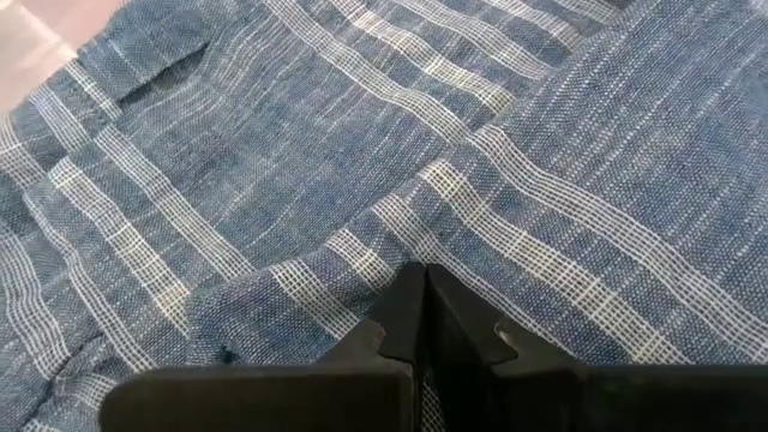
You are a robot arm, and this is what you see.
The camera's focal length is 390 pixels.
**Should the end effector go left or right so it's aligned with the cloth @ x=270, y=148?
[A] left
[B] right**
A

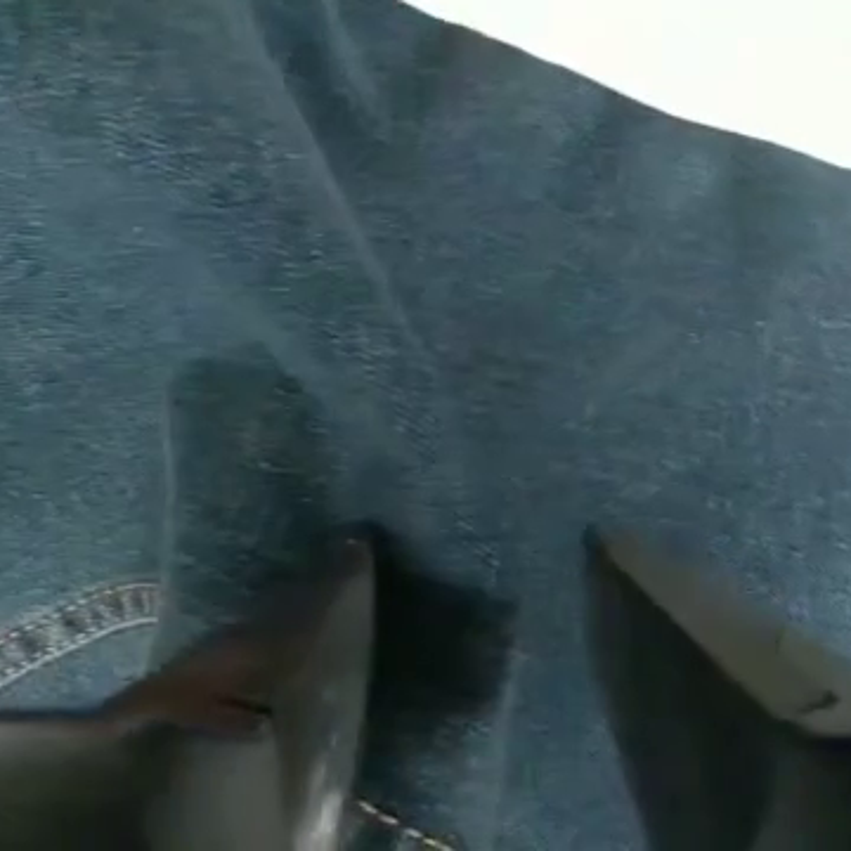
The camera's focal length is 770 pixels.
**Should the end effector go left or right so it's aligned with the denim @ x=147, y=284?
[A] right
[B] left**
B

